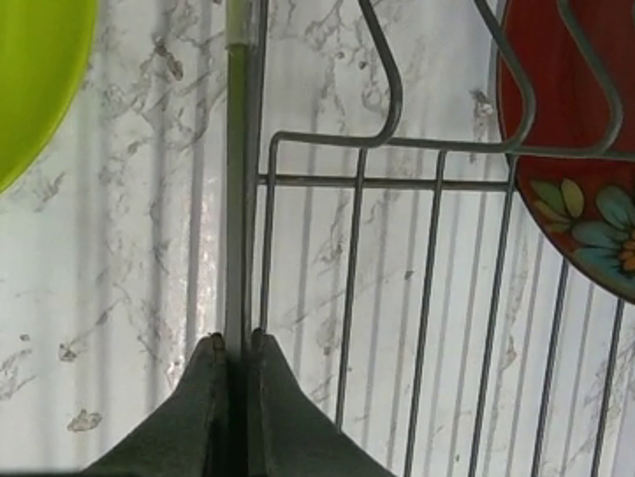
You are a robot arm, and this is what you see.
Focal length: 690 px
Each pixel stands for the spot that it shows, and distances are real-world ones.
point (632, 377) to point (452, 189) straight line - 135 mm
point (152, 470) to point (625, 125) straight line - 215 mm
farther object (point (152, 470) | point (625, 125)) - point (625, 125)
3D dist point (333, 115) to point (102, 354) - 112 mm
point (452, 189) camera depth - 266 mm
